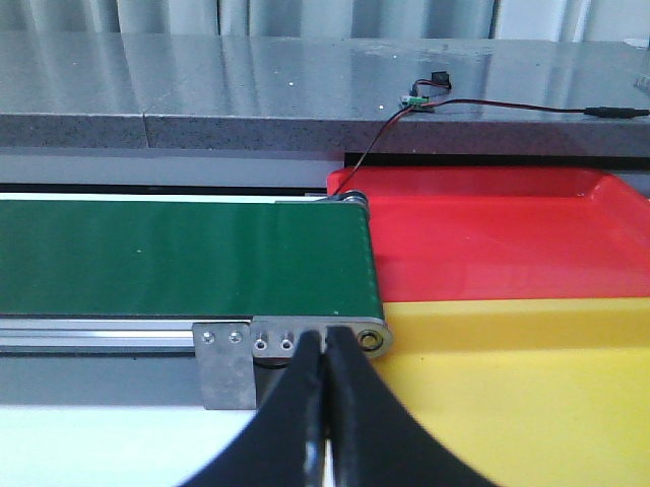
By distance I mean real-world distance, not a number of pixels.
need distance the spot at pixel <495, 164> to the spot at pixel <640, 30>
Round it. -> 78 cm
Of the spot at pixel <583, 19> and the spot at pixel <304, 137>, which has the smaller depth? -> The spot at pixel <304, 137>
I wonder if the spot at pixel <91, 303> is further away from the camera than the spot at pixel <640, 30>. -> No
